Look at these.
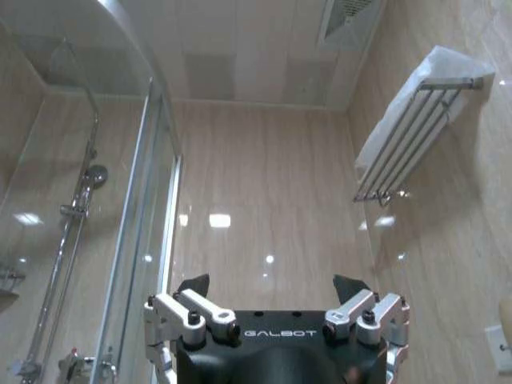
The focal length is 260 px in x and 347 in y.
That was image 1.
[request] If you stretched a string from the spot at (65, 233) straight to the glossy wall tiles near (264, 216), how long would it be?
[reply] 3.5 feet
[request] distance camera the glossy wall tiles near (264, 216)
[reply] 5.1 feet
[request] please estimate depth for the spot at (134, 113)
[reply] 5.7 feet
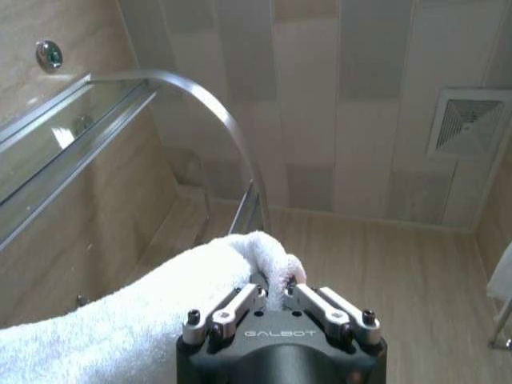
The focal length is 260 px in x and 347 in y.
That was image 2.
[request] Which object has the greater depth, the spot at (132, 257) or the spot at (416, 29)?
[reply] the spot at (132, 257)
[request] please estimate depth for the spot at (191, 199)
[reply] 7.0 feet
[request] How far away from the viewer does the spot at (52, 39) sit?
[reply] 3.9 feet
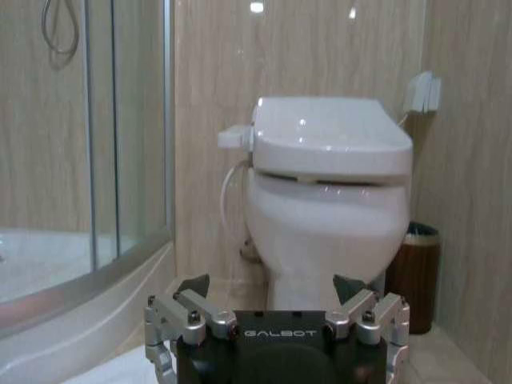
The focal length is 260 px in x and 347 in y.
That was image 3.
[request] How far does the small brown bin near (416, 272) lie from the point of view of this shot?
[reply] 3.0 feet
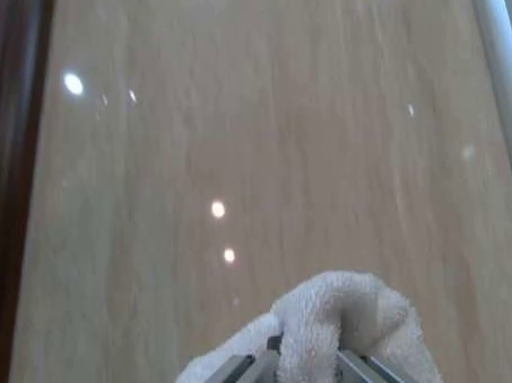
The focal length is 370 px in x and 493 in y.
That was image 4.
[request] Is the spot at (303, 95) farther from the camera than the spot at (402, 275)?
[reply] yes
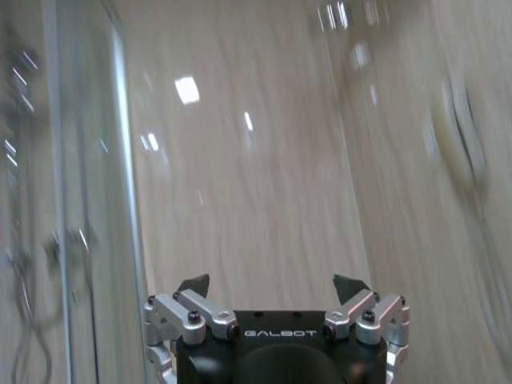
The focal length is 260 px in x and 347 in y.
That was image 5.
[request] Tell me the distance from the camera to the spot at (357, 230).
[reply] 2.4 feet
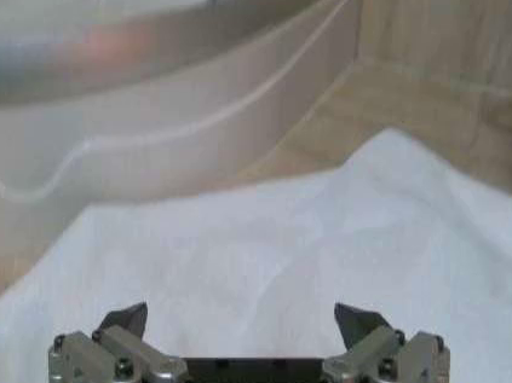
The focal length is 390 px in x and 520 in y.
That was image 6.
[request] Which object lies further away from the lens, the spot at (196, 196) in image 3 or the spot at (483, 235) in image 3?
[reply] the spot at (196, 196) in image 3
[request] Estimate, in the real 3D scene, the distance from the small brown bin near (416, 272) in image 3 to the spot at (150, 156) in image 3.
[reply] 3.7 feet
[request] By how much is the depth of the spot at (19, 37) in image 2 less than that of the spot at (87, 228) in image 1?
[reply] 1.0 feet
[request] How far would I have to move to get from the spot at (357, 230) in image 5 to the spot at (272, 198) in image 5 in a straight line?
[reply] 0.8 feet
